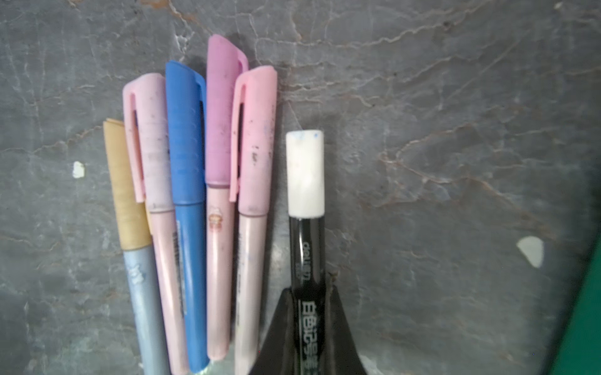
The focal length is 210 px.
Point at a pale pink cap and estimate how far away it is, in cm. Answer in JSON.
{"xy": [152, 139], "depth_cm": 9.4}
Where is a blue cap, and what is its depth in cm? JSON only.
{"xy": [185, 133], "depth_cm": 9.3}
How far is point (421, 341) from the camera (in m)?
0.096
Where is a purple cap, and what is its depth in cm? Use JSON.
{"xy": [222, 110], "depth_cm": 8.9}
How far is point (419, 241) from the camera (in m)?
0.092
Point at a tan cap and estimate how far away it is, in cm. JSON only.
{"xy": [125, 185], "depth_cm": 9.8}
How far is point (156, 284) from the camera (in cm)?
10.6
